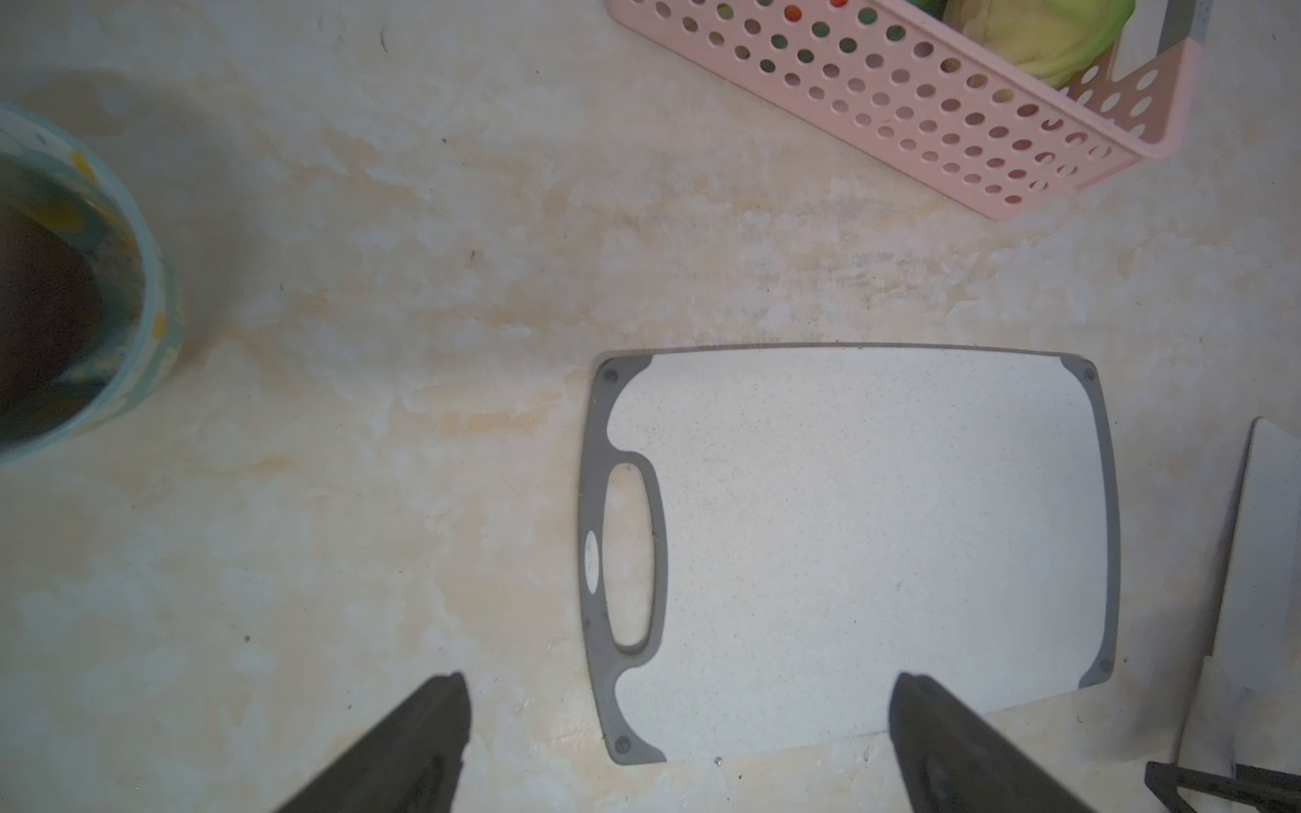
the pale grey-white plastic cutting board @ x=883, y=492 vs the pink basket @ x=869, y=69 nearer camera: the pink basket
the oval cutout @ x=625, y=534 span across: 26 millimetres
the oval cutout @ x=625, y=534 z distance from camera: 235 millimetres
